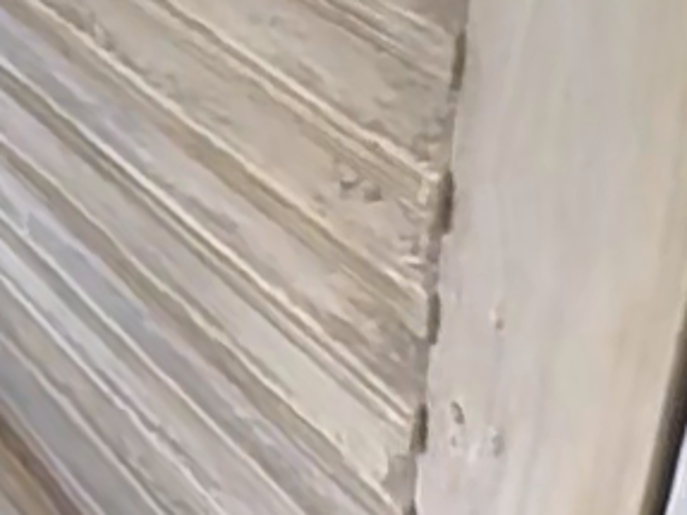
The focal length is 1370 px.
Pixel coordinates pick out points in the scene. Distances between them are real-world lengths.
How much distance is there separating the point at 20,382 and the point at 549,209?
50.2 cm

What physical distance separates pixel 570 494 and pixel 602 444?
0.03 metres

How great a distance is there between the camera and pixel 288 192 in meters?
0.50

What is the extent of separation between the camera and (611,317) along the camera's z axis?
38.3cm

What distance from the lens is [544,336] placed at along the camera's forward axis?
0.41m

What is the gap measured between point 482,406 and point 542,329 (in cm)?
4.7

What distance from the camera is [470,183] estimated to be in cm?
41.1

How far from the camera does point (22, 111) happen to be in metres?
0.69

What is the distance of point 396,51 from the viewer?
44.0cm

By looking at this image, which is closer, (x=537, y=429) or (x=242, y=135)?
(x=537, y=429)

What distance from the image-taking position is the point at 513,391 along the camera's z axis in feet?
1.40

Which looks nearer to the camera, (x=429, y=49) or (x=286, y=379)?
(x=429, y=49)

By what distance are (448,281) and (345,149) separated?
0.196ft

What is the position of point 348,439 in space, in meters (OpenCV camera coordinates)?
(0.002, 0.068, 0.518)

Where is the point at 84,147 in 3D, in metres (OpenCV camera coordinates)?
(-0.120, -0.052, 0.645)

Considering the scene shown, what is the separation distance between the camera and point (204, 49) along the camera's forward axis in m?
0.52

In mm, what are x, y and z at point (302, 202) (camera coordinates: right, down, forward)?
(-15, -20, 497)

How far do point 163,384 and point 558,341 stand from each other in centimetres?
28.8

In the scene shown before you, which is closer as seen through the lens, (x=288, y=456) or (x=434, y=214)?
(x=434, y=214)

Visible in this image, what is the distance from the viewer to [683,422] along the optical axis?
376 millimetres

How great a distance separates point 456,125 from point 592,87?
65 mm
